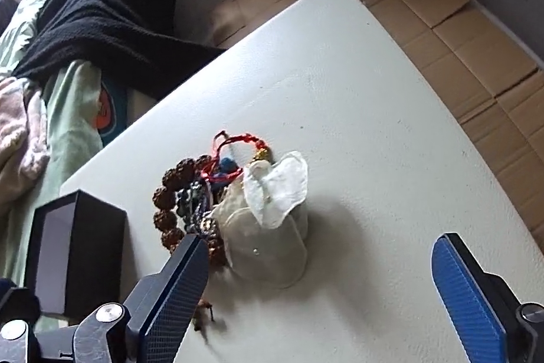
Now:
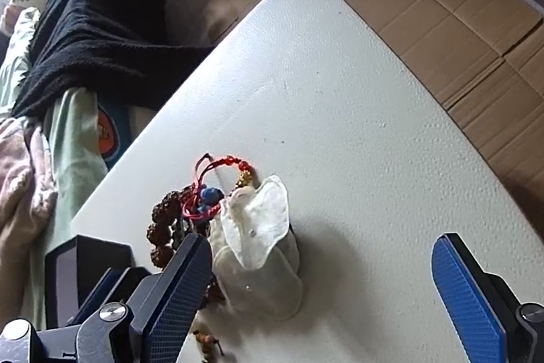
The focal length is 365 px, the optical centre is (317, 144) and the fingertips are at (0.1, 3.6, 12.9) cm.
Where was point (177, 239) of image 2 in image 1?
[182, 207]
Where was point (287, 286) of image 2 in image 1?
[293, 252]
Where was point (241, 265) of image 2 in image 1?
[258, 224]
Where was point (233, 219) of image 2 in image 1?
[256, 180]
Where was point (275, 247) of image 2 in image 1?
[290, 213]
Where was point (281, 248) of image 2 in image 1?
[293, 216]
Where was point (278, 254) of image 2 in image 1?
[290, 221]
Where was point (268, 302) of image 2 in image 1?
[271, 268]
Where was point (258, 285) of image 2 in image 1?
[265, 249]
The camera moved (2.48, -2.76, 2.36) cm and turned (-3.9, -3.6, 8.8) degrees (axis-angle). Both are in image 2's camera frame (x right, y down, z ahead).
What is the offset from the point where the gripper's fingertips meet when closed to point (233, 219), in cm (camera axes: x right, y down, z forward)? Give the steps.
In image 1: (256, 180)
Lens distortion: small
Without the rotation = (256, 180) rotated by (3.9, 3.6, -8.8) degrees = (284, 162)
Parallax in y = 162 − 219 = -57 px
Pixels from centre = 162 − 144 = 18 px
Depth = (focal length × move down − pixels from centre × move ahead) / parallax = (365 × (-2.76) − 18 × 2.36) / (-57) = (-1007.4 − 42.48) / (-57) = -1049.88 / (-57) = 18.4 cm
Right of the camera ≈ -4.4 cm
Down from the camera ≈ 3.9 cm
Offset = (right, down, depth) − fingertips = (-4.4, 3.9, 18.4) − (0.1, 3.6, 12.9) = (-4.5, 0.3, 5.5) cm
If I closed now, would that point be between the fingertips? no
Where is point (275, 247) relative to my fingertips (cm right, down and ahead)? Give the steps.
In image 1: (290, 213)
Lens distortion: small
Without the rotation = (290, 213) rotated by (3.9, 3.6, -8.8) degrees = (322, 189)
Parallax in y = 189 − 247 = -58 px
Pixels from centre = 189 − 144 = 45 px
Depth = (focal length × move down − pixels from centre × move ahead) / parallax = (365 × (-2.76) − 45 × 2.36) / (-58) = (-1007.4 − 106.2) / (-58) = -1113.6 / (-58) = 19.2 cm
Right of the camera ≈ -2.3 cm
Down from the camera ≈ 5.6 cm
Offset = (right, down, depth) − fingertips = (-2.3, 5.6, 19.2) − (0.1, 3.6, 12.9) = (-2.4, 2.0, 6.3) cm
If I closed now, would that point be between the fingertips? no
